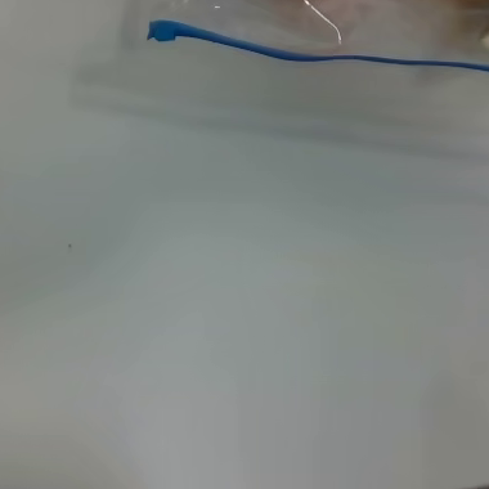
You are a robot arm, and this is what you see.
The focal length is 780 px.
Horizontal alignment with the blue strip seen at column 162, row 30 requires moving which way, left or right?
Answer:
Left.
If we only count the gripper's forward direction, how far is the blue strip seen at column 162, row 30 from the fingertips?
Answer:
0.439m.
